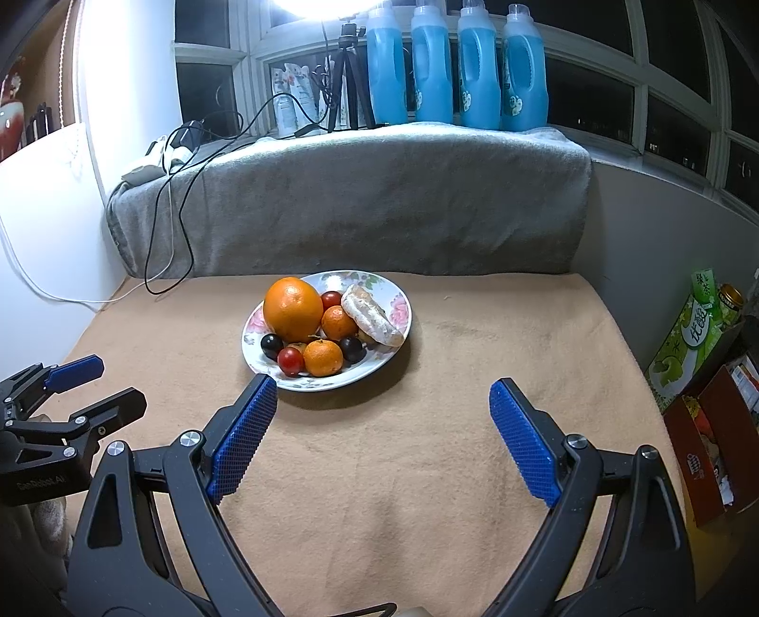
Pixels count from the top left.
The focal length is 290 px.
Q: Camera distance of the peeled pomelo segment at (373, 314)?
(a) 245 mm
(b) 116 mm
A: (a) 245 mm
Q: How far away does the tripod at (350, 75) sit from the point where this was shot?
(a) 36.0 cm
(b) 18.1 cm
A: (a) 36.0 cm
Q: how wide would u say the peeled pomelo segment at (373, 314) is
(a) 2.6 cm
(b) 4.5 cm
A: (a) 2.6 cm
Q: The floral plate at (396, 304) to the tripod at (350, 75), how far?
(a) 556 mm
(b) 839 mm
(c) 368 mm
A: (c) 368 mm
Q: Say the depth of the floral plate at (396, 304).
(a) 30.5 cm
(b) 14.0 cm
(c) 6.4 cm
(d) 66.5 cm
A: (a) 30.5 cm
